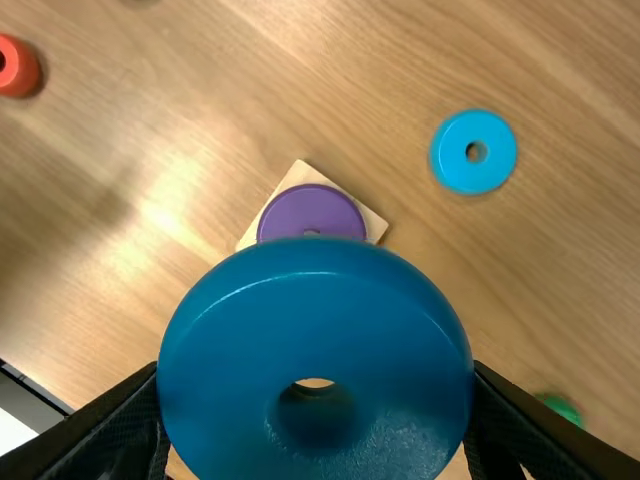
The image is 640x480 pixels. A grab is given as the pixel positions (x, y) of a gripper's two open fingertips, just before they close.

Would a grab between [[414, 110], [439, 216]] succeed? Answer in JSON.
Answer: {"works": false, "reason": "slips"}

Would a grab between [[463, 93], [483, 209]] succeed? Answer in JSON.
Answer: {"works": true}

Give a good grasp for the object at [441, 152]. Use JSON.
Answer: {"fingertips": [[456, 99], [478, 206]]}

